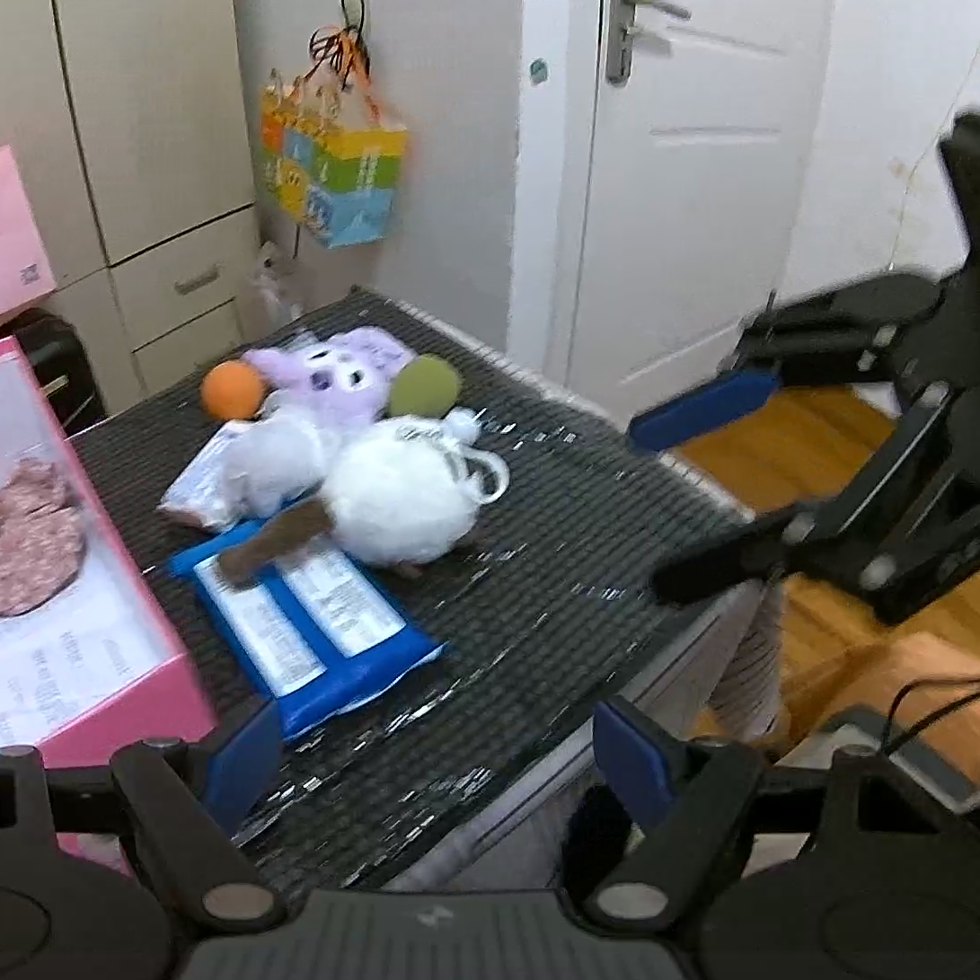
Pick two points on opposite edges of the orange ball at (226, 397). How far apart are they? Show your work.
True size ≈ 4.1 cm
Edge pixels: (209, 415), (255, 369)
Size in the image = √((255 - 209)² + (415 - 369)²) = 65 px
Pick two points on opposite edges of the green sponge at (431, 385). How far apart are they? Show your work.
True size ≈ 4.4 cm
Edge pixels: (391, 384), (461, 387)
Size in the image = √((461 - 391)² + (387 - 384)²) = 70 px
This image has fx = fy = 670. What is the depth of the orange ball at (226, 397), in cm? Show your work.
Depth = focal length × true size / size in the image = 670 × 4.1 / 65 = 42.3 cm
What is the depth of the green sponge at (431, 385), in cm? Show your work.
Depth = focal length × true size / size in the image = 670 × 4.4 / 70 = 42.1 cm
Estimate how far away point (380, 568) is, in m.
0.350
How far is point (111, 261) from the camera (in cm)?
103.1
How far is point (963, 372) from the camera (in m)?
0.144
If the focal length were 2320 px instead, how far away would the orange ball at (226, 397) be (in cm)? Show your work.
Depth = focal length × true size / size in the image = 2320 × 4.1 / 65 = 146.3 cm
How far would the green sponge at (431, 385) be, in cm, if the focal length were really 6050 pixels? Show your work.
Depth = focal length × true size / size in the image = 6050 × 4.4 / 70 = 380.3 cm
